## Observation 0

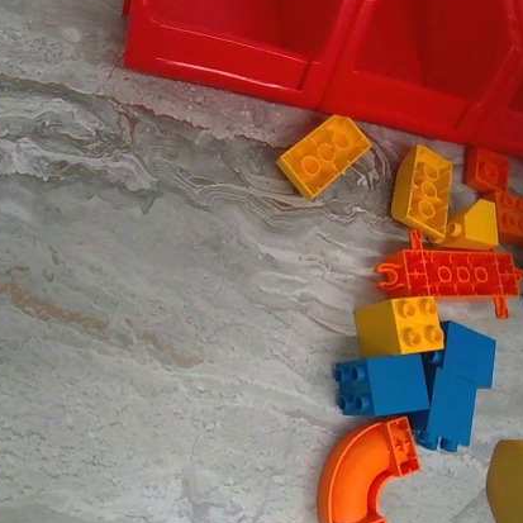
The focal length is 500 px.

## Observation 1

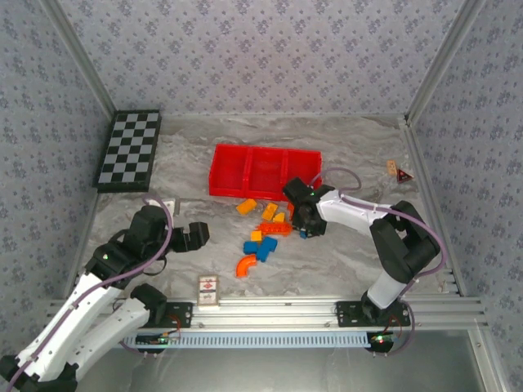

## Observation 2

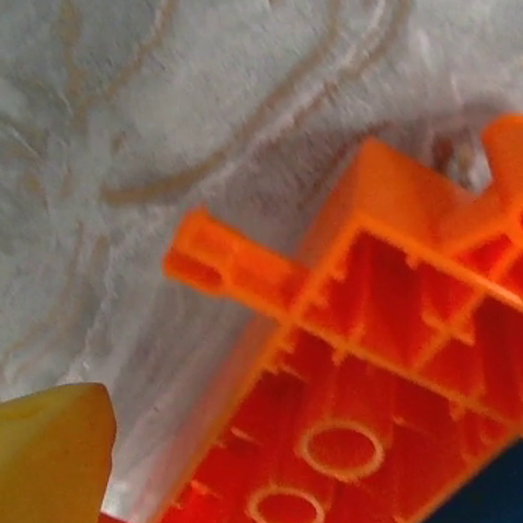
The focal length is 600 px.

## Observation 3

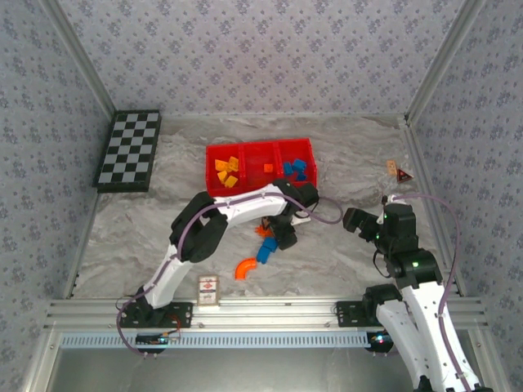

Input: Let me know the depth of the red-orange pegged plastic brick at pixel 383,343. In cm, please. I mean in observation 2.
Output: 6.5
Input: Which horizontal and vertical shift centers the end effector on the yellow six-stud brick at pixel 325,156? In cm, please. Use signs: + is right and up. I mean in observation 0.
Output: [5.6, 0.9]
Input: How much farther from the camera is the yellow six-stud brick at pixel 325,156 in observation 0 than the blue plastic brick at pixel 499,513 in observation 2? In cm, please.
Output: 22.1
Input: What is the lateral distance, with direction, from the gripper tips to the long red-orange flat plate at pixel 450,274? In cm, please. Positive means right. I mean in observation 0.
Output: 13.9
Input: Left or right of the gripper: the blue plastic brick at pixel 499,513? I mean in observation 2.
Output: right
